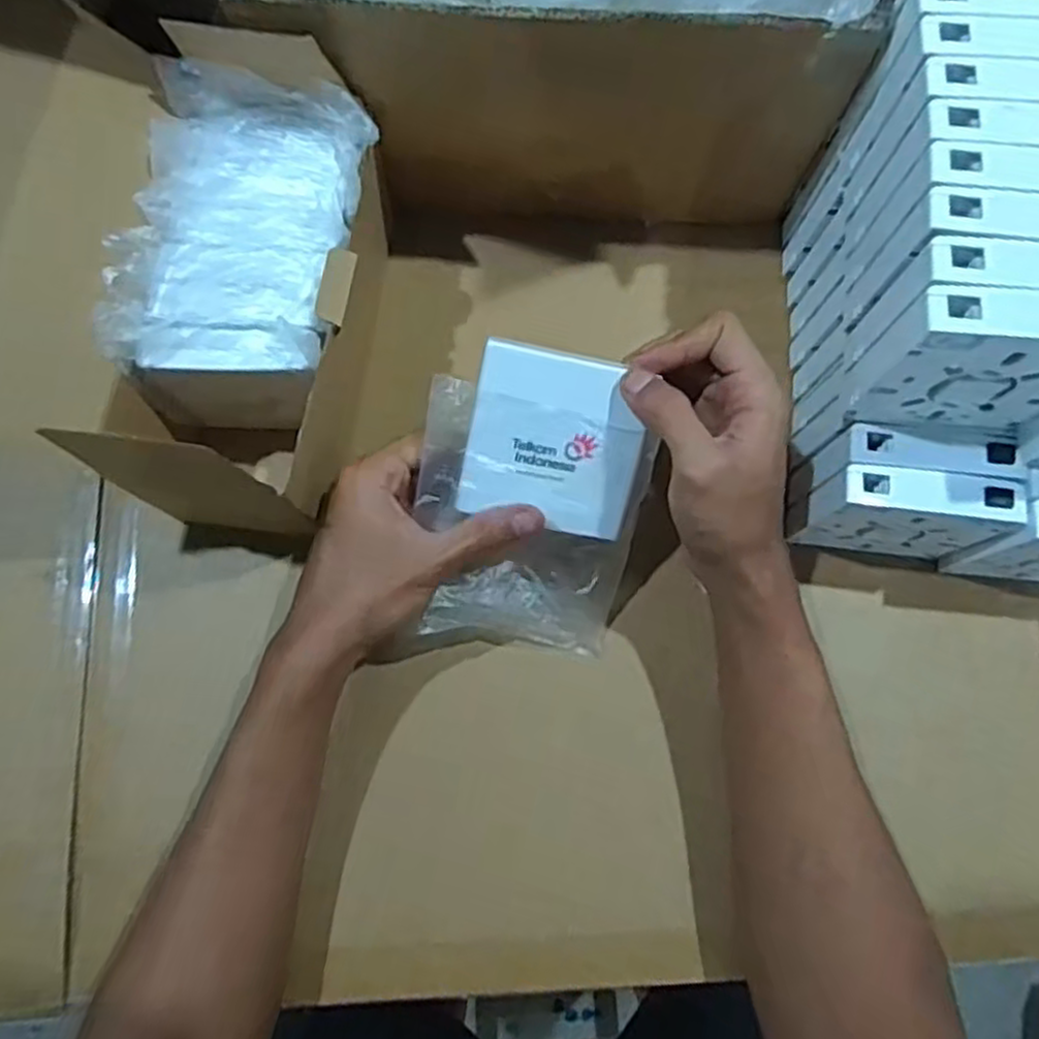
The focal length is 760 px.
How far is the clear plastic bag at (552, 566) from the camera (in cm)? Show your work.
Edges: (440, 375), (440, 648)
True size ~ 13.8 cm
Size in pixels = 648 - 375 = 273 px
Distance from the camera = focal length * true size / size in pixels = 760 * 13.8 / 273 = 38.4 cm
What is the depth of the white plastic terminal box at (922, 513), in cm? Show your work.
Edges: (807, 502), (1024, 525)
True size ~ 11.5 cm
Size in pixels = sqrt((1024 - 807)**2 + (525 - 502)**2) = 218 px
Distance from the camera = focal length * true size / size in pixels = 760 * 11.5 / 218 = 40.1 cm
